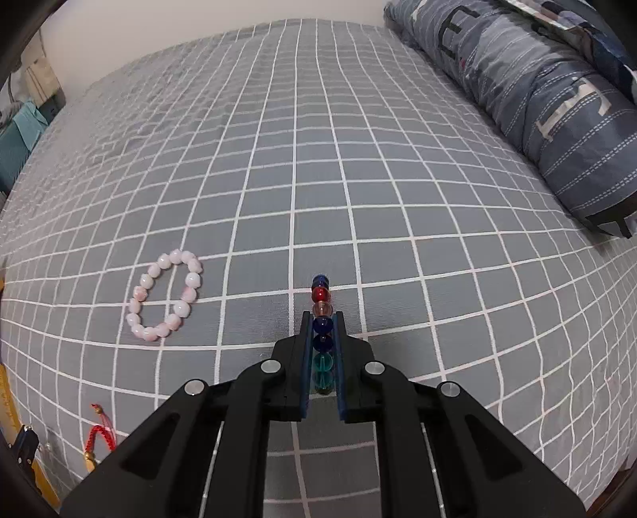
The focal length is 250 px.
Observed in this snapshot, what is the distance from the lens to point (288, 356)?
0.269 ft

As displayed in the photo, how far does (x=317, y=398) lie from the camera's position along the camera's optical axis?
13.3cm

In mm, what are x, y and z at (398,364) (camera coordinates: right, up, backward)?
(47, -68, -145)

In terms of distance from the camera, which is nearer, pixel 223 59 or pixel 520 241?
pixel 520 241

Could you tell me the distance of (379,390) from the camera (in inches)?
2.56

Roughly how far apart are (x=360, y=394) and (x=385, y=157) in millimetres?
253

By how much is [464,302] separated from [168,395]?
0.749 feet

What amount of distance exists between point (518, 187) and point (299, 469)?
0.391 meters

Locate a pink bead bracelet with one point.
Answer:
[165,297]

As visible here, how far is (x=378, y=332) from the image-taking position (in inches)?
6.16

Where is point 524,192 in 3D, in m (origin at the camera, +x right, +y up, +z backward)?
(0.275, 0.093, -0.248)

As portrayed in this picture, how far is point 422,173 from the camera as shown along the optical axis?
0.803ft

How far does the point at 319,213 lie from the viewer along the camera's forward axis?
20.9 centimetres

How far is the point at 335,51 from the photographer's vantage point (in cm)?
43.9

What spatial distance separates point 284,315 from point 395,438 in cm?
12.5

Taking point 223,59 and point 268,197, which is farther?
point 223,59

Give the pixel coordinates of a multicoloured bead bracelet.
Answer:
(321,295)

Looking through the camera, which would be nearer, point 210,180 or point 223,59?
point 210,180

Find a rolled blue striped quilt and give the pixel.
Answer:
[530,88]

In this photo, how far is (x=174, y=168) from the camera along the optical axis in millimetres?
244
